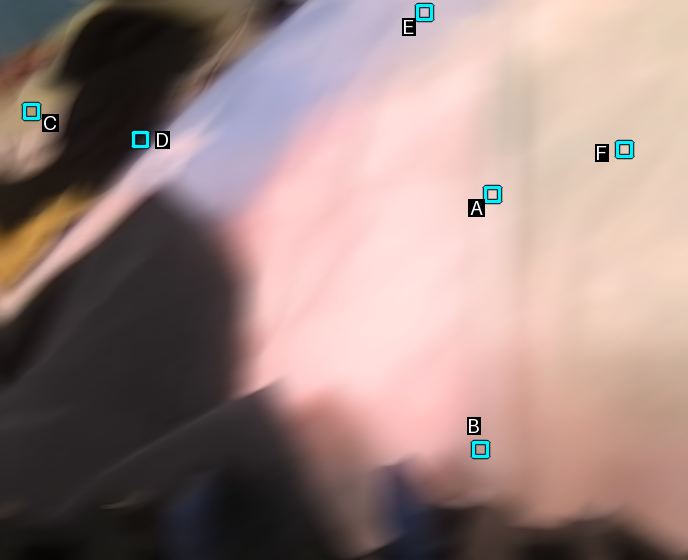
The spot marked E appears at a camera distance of 39.5 centimetres.
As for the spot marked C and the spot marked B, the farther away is the spot marked C.
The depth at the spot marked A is 27.0 centimetres.
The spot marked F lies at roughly 25.5 centimetres from the camera.
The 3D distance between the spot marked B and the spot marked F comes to 16.3 centimetres.
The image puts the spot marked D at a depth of 86.7 centimetres.
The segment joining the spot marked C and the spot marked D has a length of 25.2 centimetres.
